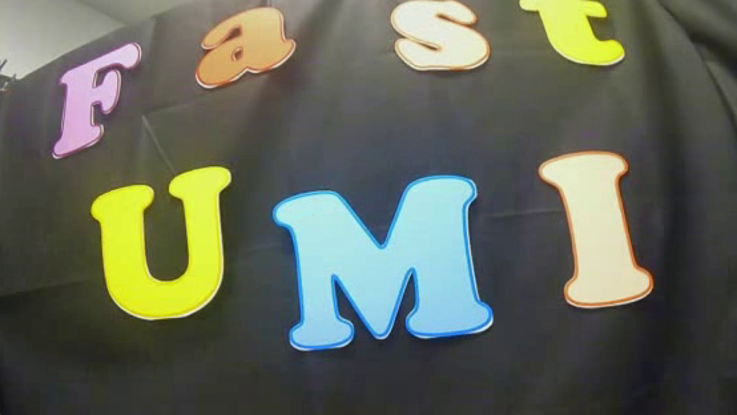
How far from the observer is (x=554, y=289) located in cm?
67.4

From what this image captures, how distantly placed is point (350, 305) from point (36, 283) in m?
0.735

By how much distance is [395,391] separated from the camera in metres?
0.651

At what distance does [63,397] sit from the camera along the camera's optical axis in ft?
2.241

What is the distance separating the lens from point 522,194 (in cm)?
73.3

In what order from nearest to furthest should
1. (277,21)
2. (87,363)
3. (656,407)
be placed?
(656,407) < (87,363) < (277,21)

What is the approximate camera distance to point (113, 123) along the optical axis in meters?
0.857

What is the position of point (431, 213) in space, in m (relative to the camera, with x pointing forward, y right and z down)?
(0.736, 0.108, 0.009)

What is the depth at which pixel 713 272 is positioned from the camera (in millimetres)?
620

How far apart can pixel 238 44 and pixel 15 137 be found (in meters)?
0.687

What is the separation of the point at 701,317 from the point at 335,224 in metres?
0.718

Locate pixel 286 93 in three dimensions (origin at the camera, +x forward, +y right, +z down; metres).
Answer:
(0.841, -0.159, -0.271)

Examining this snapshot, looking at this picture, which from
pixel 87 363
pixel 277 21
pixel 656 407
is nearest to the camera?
pixel 656 407

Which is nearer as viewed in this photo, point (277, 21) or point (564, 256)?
point (564, 256)

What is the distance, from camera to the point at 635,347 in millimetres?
623

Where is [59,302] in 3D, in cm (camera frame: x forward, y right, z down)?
(74.1, -67.9, 18.8)

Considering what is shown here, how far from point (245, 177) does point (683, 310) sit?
2.863 feet

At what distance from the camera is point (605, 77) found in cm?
79.9

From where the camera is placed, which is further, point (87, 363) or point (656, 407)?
point (87, 363)

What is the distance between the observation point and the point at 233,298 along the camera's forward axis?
72.6 cm

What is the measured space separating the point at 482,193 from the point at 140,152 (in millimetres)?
698

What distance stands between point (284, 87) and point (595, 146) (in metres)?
0.622
